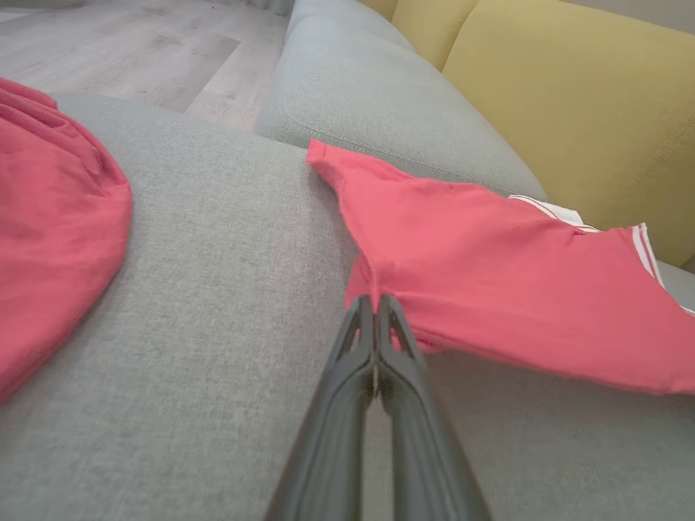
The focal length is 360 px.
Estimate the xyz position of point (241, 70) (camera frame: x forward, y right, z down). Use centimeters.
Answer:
(170.4, -49.0, -88.5)

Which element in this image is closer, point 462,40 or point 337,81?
point 337,81

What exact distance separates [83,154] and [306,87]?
479mm

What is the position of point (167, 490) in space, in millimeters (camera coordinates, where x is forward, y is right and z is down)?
(129, -67, 85)

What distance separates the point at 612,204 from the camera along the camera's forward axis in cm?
61.7

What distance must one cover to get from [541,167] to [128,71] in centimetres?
139.2

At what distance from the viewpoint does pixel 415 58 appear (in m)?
1.245

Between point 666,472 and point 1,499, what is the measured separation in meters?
0.327

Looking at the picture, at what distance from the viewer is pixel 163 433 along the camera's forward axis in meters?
0.142

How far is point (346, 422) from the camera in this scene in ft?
0.214

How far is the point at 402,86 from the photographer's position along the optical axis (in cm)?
77.9

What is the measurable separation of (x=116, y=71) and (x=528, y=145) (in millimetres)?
1361

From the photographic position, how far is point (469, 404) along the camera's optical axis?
0.188m

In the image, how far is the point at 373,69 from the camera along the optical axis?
2.667ft

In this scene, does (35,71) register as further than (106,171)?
Yes

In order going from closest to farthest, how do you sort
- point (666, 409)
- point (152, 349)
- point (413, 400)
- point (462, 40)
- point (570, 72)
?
point (413, 400)
point (152, 349)
point (666, 409)
point (570, 72)
point (462, 40)

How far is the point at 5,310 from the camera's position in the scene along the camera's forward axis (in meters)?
0.141

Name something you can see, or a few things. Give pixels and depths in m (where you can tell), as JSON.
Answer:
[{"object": "garment", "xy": [510, 290]}, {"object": "yellow back cushion", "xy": [605, 108], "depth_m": 0.649}]
